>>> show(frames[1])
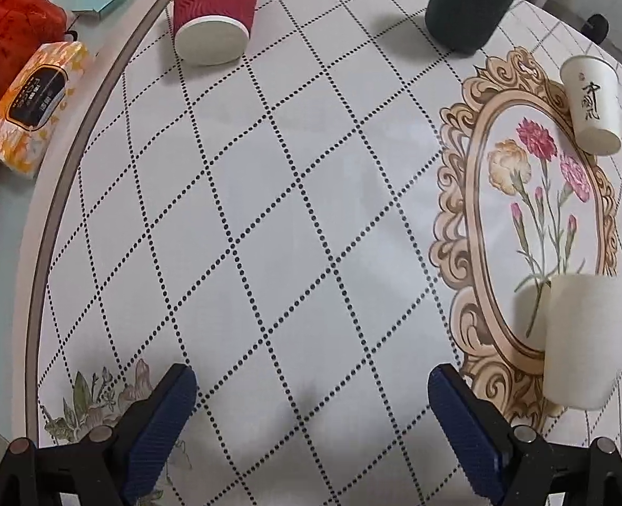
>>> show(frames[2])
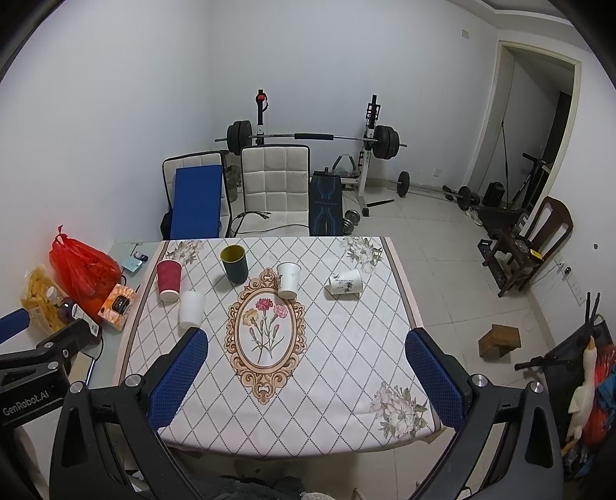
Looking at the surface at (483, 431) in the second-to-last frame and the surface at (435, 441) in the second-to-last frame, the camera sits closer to the surface at (483, 431) in the second-to-last frame.
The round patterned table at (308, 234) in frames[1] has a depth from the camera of 8.8in.
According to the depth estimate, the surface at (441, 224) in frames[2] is 88.2in from the camera.
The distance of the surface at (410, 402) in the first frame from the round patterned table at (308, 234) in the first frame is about 5.6in.
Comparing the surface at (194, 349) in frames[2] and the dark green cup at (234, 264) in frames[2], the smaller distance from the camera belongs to the surface at (194, 349) in frames[2].
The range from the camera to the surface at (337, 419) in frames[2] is 17.7in.
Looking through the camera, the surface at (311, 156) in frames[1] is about 9.1in away.
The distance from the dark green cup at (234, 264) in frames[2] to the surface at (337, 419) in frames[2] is 19.2in.
